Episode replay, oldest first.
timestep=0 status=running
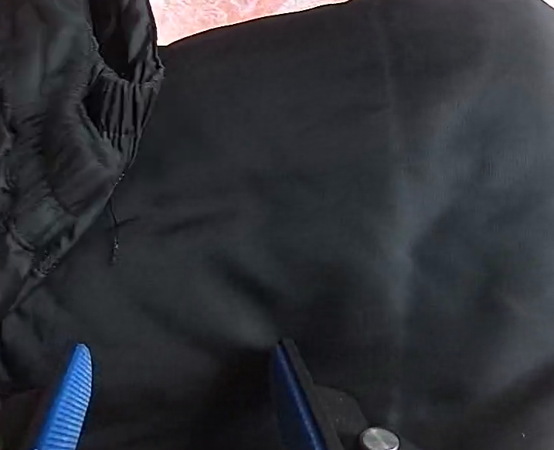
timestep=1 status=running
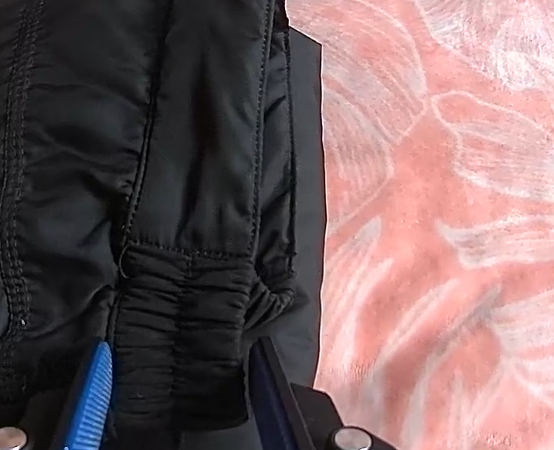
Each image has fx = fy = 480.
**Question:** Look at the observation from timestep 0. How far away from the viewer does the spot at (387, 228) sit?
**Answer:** Approximately 4.9 in

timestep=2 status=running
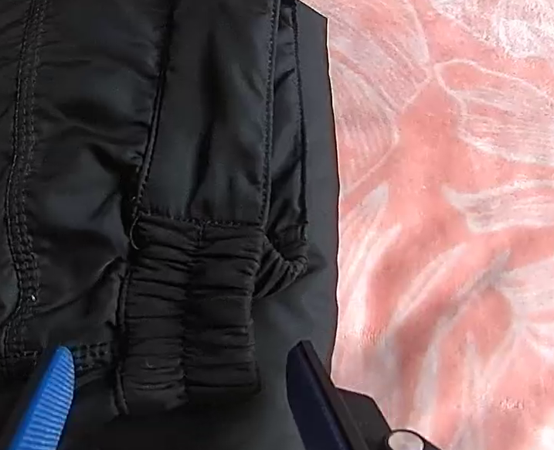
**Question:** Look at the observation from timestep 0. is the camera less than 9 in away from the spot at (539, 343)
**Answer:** Yes

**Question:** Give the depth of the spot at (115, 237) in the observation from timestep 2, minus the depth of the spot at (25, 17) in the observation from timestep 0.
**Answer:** -1.0 in

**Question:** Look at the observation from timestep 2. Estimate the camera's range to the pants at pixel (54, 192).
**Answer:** Approximately 5.2 in

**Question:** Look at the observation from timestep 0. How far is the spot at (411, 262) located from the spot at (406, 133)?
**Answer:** Approximately 1.5 in

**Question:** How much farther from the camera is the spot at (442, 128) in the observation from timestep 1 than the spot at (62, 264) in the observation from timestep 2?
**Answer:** 3.4 in

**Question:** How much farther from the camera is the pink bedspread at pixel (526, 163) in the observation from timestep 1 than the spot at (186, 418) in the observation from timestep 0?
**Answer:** 3.2 in

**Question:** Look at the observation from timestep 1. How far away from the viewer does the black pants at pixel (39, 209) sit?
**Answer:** Approximately 5.2 in

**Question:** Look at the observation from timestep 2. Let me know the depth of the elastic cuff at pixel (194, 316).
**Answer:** Approximately 5.1 in

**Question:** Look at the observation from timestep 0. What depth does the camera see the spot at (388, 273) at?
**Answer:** Approximately 4.8 in

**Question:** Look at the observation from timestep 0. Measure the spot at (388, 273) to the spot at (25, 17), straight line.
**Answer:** Approximately 6.4 in

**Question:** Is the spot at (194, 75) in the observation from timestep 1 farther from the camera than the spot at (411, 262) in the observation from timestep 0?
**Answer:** Yes

